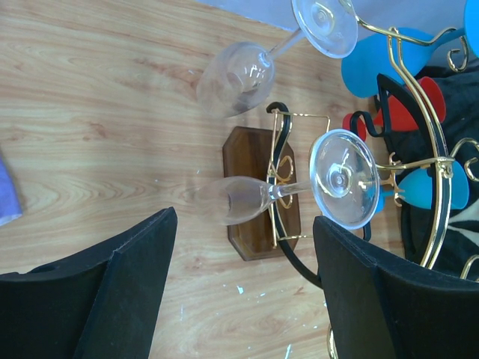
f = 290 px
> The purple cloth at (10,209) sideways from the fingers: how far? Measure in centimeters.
Left by 24.6 centimeters
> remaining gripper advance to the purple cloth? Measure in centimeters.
8.5 centimeters
